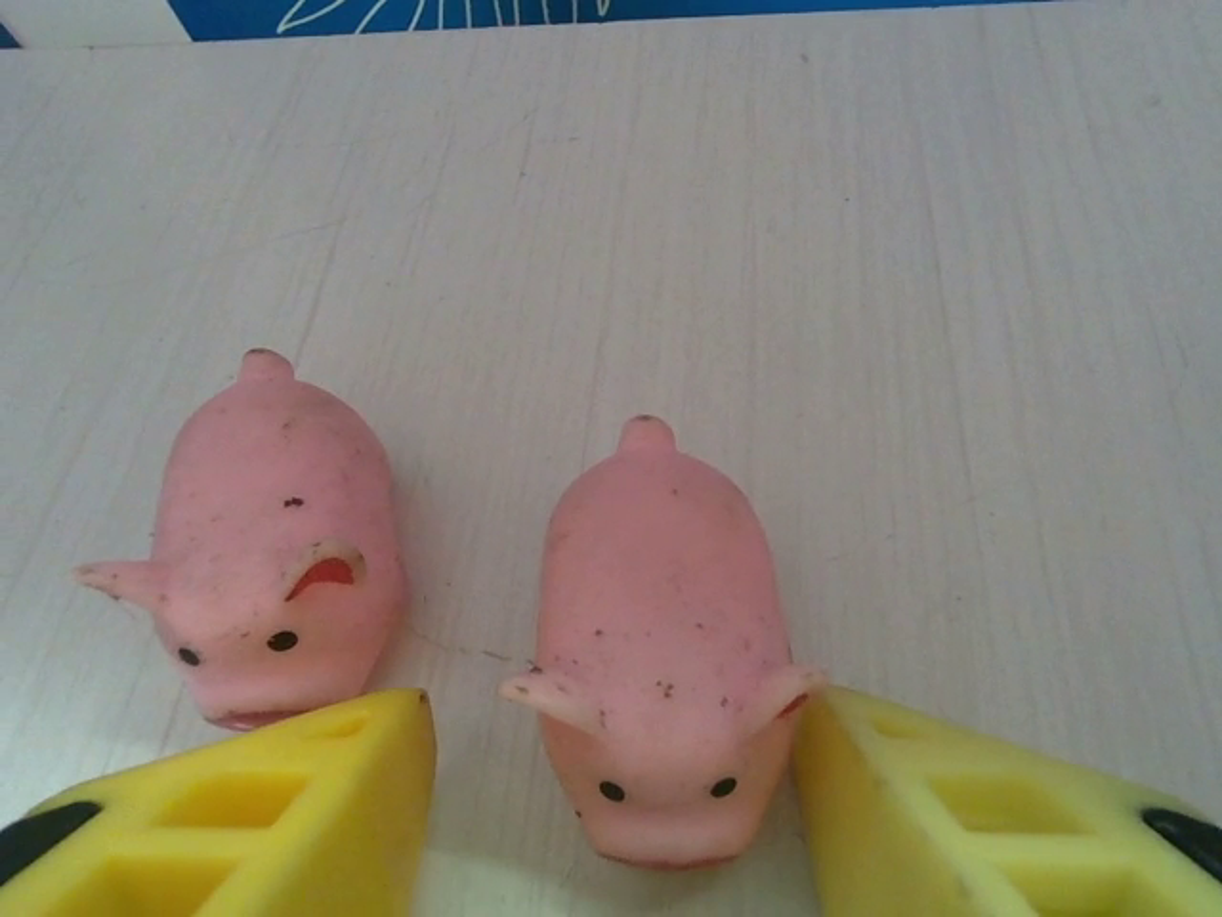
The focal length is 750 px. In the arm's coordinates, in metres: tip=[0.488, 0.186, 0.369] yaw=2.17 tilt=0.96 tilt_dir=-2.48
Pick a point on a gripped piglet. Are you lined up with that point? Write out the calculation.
Gripped piglet: pixel (663, 686)
Spot straight below the gripper: (618, 726)
Error right in the picture ≈ 0.006 m
Error up in the picture ≈ 0.000 m
Picture right, in the arm's axes = (cos(yaw), sin(yaw)) = (cos(2.17), sin(2.17)) = (-0.564, 0.826)
Picture up, in the arm's axes = (-sin(yaw), cos(yaw)) = (-0.826, -0.564)
Move = error right × picture right + error up × picture up = 0.006 × (-0.564, 0.826) + 0.000 × (-0.826, -0.564) = (-0.003, 0.005) m
Target = tip + move = (0.488, 0.186) + (-0.003, 0.005) = (0.485, 0.191) m
Length of the move = √((-0.003)² + 0.005²) = 0.006 m
Lined up (within 0.02 m)? 0.006 < 0.02, so yes
